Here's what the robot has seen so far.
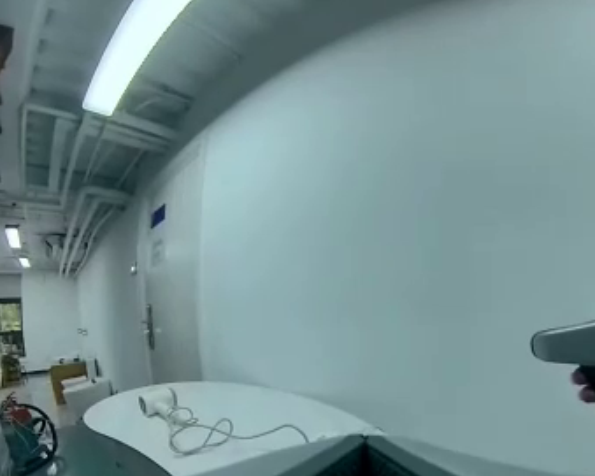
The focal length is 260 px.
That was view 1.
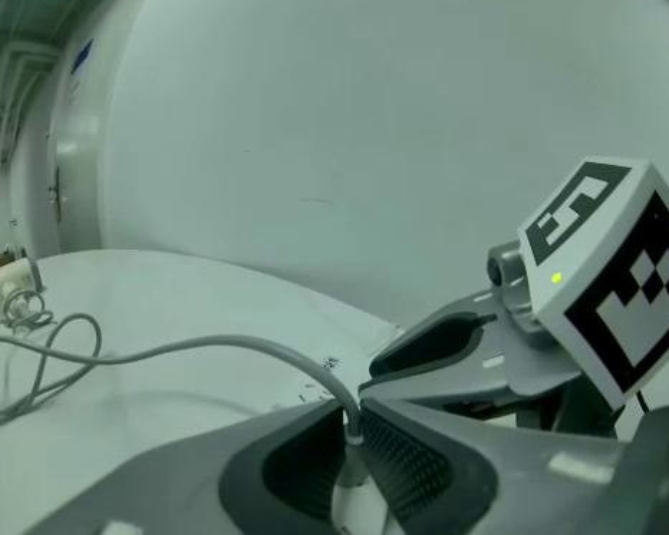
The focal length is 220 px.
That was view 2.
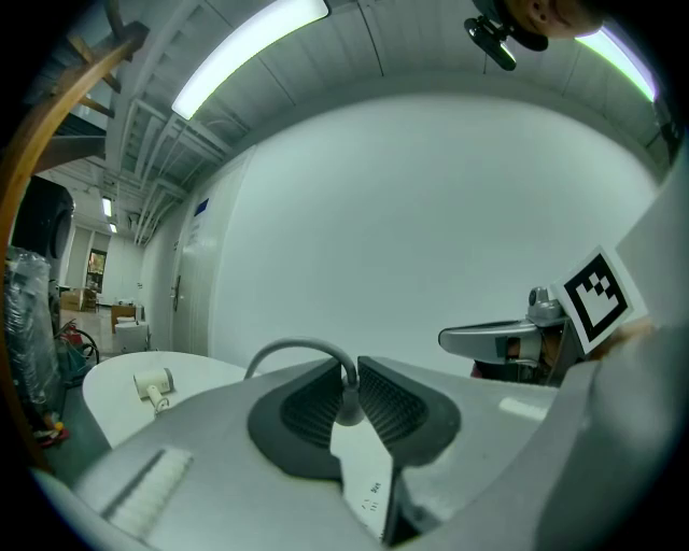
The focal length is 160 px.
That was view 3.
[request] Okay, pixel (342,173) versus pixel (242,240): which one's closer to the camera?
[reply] Pixel (342,173).
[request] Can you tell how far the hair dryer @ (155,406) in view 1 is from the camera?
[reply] About 27.9 inches.
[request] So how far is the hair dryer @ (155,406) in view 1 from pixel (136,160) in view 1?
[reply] About 82.0 inches.
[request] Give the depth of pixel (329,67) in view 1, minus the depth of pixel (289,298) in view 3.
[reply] 17.9 inches.
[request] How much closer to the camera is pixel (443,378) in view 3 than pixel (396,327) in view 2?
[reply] 9.9 inches.
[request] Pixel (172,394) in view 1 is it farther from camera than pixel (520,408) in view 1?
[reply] Yes.
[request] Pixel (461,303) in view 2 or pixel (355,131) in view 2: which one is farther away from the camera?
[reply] Pixel (355,131) in view 2.
